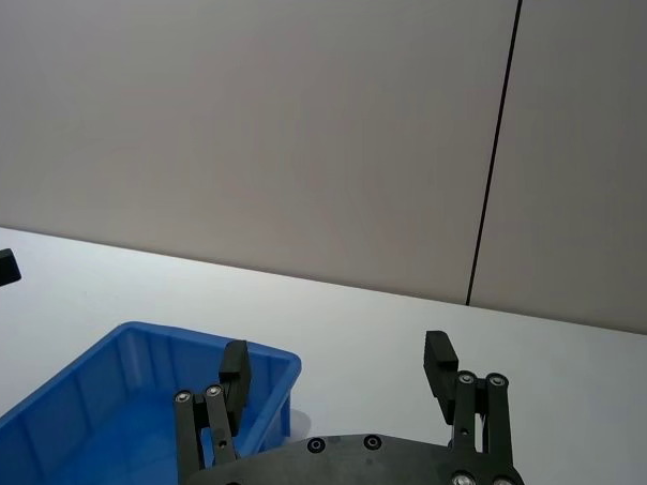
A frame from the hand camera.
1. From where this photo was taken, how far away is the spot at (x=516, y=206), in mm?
499mm.
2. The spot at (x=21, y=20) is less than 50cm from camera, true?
No.
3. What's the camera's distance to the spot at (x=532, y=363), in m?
0.453m.
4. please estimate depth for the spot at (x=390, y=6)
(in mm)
462mm.
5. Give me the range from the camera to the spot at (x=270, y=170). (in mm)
578mm.
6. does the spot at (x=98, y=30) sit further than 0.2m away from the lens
Yes.
